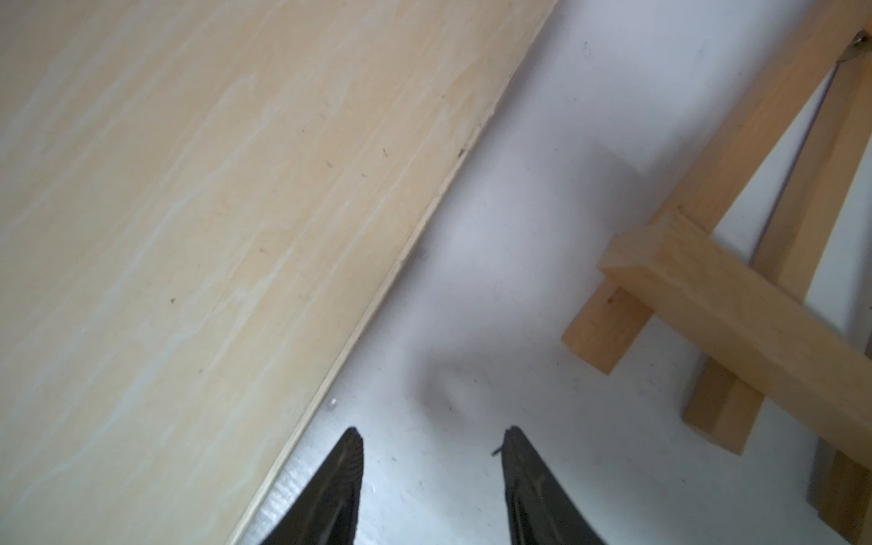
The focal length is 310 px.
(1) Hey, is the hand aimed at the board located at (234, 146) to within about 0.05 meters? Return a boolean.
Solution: false
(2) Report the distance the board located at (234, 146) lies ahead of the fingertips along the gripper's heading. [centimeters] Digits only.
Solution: 5.3
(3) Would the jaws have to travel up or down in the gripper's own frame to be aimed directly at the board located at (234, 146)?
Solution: up
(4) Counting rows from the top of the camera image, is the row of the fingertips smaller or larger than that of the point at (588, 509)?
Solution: smaller
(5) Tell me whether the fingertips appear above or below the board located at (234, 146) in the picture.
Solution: below
